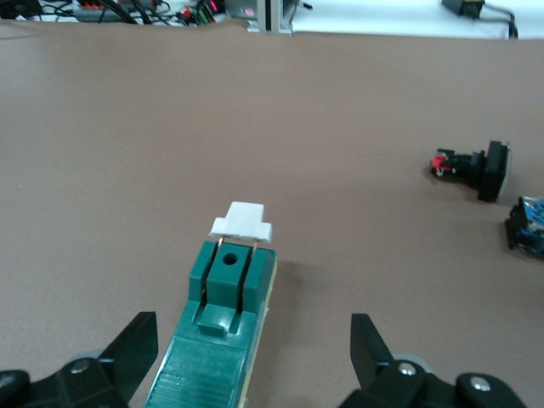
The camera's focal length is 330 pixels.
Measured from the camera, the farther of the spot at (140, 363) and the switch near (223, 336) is the switch near (223, 336).
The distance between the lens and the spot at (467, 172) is 30.0 cm.
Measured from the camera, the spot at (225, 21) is 64.3 cm away.
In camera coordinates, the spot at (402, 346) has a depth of 20.5 cm.
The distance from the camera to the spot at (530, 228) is 24.0 cm.
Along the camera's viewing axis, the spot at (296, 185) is 31.1 cm out.
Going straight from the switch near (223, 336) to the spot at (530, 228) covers 23.1 cm.
